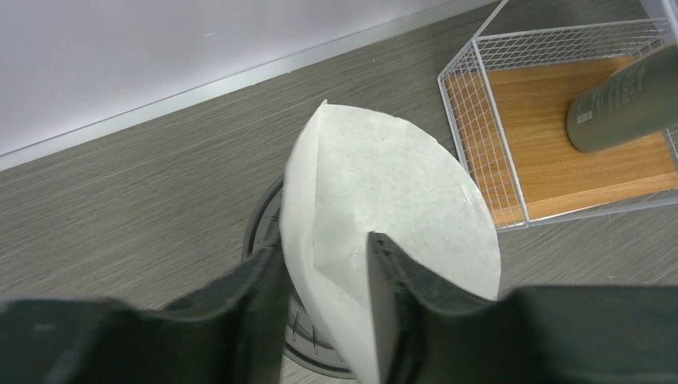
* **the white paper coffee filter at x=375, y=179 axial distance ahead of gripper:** 26 mm
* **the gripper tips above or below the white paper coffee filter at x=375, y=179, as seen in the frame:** Below
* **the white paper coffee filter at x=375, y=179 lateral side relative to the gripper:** Right
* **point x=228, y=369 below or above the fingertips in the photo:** Below
